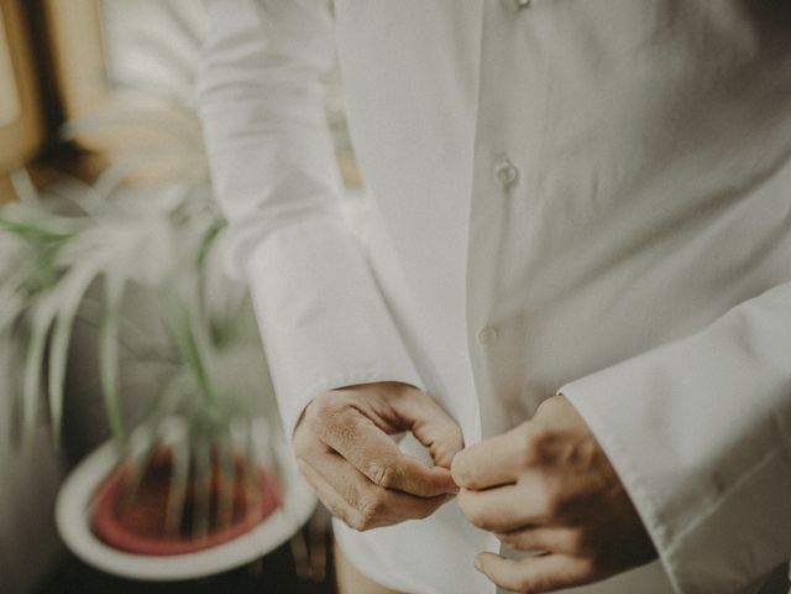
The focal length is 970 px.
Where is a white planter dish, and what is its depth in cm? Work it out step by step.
Pixel: (174, 563)
Opposite edges: (58, 526), (300, 526)
Size in pixels = 300 - 58 = 242 px
Real size ≈ 22.4 cm
Depth = focal length · real size / size in pixels = 970 · 22.4 / 242 = 89.8 cm
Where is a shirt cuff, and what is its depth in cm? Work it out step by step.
Pixel: (321, 317)
Opposite edges: (289, 225), (346, 384)
Size in pixels = √((346 - 289)² + (384 - 225)²) = 169 px
Real size ≈ 10.7 cm
Depth = focal length · real size / size in pixels = 970 · 10.7 / 169 = 61.4 cm
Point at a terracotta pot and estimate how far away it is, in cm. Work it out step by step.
Pixel: (151, 507)
Opposite edges: (92, 517), (279, 500)
Size in pixels = √((279 - 92)² + (517 - 500)²) = 188 px
Real size ≈ 18.4 cm
Depth = focal length · real size / size in pixels = 970 · 18.4 / 188 = 94.9 cm
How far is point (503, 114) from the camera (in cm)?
51.0
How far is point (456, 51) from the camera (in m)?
0.53
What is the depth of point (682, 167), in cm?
50.9
